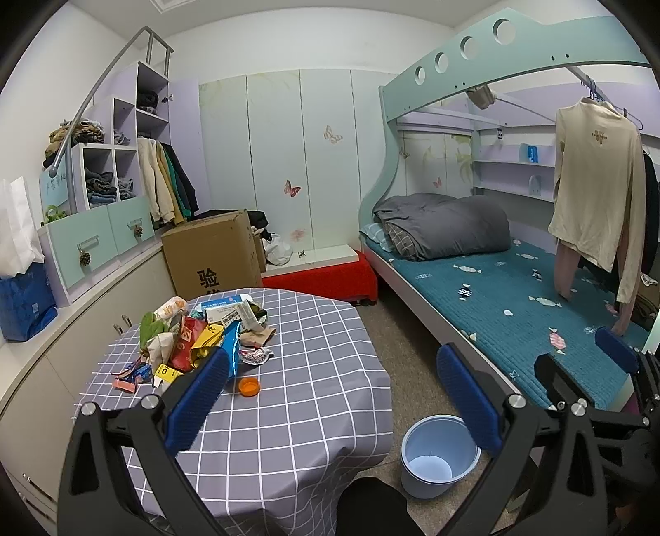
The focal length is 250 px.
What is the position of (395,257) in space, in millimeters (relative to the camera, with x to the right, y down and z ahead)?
(385, -113, 1517)

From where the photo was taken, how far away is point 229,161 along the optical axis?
160.9cm

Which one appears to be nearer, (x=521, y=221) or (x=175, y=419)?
(x=175, y=419)

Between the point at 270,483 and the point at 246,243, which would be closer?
the point at 270,483

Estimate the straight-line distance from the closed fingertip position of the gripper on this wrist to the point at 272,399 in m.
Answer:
0.231

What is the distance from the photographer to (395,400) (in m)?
1.039

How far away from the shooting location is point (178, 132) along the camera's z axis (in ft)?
4.458

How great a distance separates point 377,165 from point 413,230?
0.745m

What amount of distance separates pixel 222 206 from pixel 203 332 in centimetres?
157.0

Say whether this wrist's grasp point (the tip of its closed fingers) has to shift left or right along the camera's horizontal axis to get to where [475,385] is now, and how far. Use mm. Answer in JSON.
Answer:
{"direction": "right", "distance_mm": 55}

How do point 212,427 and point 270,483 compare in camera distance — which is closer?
point 270,483

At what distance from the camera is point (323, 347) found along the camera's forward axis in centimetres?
39.8

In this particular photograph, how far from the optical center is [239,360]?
1.248ft

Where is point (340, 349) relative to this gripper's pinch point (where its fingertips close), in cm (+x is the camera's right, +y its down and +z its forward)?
(1.4, 8.2, 26.0)

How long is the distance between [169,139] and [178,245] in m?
0.965

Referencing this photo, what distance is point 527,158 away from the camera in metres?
1.274

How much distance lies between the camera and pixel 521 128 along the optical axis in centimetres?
127.5

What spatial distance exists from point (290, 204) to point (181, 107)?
3.836 ft

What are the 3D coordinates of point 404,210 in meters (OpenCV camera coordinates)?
(0.481, -0.433, 1.600)

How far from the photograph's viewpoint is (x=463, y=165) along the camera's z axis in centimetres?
191.9

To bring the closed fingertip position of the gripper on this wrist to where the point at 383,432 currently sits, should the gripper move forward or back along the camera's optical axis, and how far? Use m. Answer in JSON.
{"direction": "forward", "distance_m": 0.152}

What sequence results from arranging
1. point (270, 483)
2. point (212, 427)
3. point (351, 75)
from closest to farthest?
point (270, 483) < point (212, 427) < point (351, 75)

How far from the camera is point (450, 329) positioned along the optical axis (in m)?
0.886

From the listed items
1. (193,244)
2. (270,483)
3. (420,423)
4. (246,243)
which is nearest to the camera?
(270,483)

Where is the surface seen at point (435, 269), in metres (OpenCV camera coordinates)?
(0.563, -0.036, 1.302)

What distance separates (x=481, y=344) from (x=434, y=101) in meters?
1.195

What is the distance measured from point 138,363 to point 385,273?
56.53 inches
